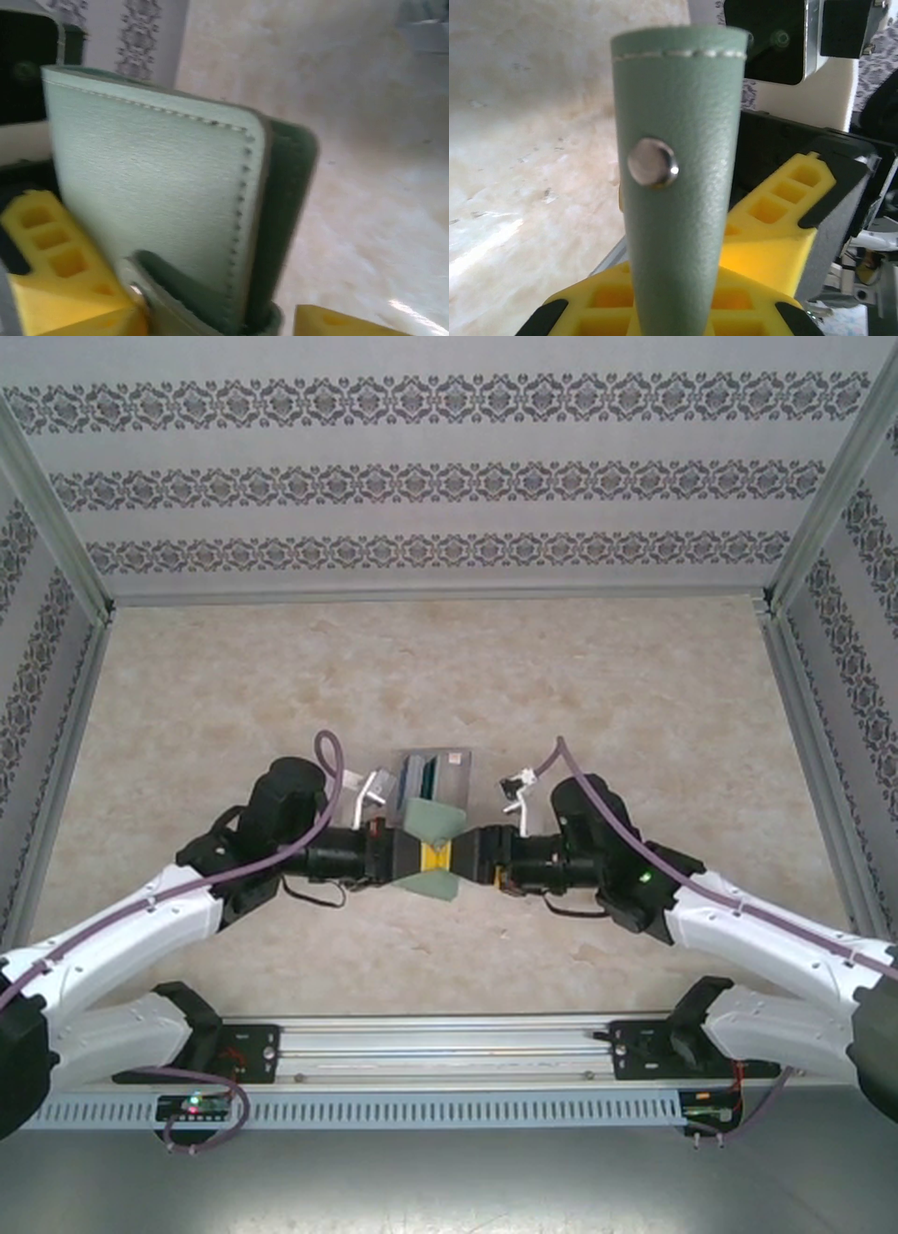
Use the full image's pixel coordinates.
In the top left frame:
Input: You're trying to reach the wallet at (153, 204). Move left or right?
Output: Left
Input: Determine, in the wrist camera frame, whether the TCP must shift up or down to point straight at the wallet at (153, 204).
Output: Up
